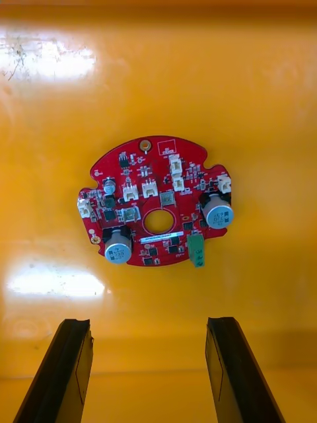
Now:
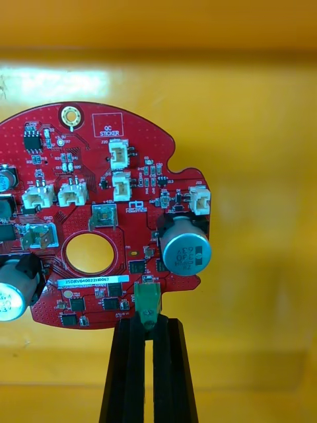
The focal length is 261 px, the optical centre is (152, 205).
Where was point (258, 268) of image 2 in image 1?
[292, 247]
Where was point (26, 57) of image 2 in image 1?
[46, 13]
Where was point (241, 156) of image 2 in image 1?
[282, 127]
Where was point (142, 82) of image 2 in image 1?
[179, 44]
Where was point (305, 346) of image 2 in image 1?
out of view
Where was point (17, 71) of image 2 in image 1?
[36, 31]
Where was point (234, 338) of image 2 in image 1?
[264, 319]
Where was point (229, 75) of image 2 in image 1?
[275, 35]
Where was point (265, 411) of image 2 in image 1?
[293, 389]
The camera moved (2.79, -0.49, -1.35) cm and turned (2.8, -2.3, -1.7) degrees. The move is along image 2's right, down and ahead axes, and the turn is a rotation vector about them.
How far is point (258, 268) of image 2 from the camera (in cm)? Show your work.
In image 1: (292, 247)
Lens distortion: small
Corrected for the turn = (292, 247) rotated by (-2.8, 2.3, 1.7) degrees = (306, 266)
Disparity in x = 306 − 258 = 48 px
Pixels from centre = 306 − 152 = 154 px
Depth = (focal length × move right − pixels from centre × move ahead) / disparity = (261 × 2.79 − 154 × (-1.35)) / 48 = (728.19 − (-207.9)) / 48 = 936.09 / 48 = 19.5 cm
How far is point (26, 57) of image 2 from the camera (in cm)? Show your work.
In image 1: (46, 13)
Lens distortion: small
Corrected for the turn = (46, 13) rotated by (-2.8, 2.3, 1.7) degrees = (67, 32)
Disparity in x = 67 − 26 = 41 px
Pixels from centre = 67 − 152 = -85 px
Depth = (focal length × move right − pixels from centre × move ahead) / disparity = (261 × 2.79 − (-85) × (-1.35)) / 41 = (728.19 − 114.75) / 41 = 613.44 / 41 = 15.0 cm
